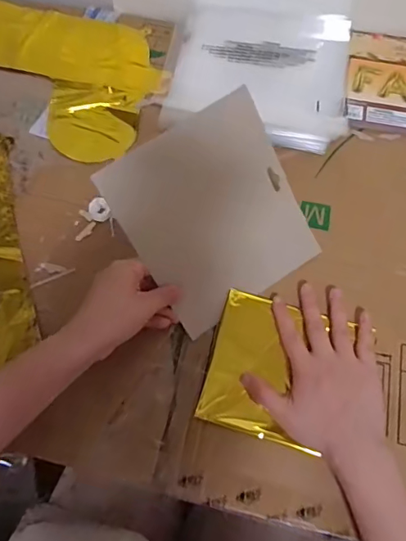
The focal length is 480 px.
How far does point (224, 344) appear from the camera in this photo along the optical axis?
0.467 m

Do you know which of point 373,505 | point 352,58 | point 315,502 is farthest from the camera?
point 352,58

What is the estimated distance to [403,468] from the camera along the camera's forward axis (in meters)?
0.433

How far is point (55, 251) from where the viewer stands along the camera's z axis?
0.515m

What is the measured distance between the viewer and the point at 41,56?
0.646m

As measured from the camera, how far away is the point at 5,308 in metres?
0.494

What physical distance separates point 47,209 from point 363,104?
1.325 feet

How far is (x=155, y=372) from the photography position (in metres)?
0.472

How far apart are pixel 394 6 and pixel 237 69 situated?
0.746ft

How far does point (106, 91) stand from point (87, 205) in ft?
0.576

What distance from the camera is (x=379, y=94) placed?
1.908 feet

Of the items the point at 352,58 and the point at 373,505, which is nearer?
the point at 373,505

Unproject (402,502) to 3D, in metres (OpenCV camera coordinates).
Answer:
(0.152, 0.174, 0.379)

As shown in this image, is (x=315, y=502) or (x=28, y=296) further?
(x=28, y=296)

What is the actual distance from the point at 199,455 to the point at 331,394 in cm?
13.0

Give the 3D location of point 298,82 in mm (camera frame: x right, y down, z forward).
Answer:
(121, -238, 576)

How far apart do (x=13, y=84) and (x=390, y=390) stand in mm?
577

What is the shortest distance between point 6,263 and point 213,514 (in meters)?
0.366

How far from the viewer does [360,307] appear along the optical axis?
48.2 centimetres

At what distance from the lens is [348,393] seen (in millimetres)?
425

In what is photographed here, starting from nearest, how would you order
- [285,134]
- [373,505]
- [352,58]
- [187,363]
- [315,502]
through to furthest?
[373,505], [315,502], [187,363], [285,134], [352,58]

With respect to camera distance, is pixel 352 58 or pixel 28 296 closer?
pixel 28 296

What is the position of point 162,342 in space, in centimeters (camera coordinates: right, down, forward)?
(-4.0, 6.9, 48.0)
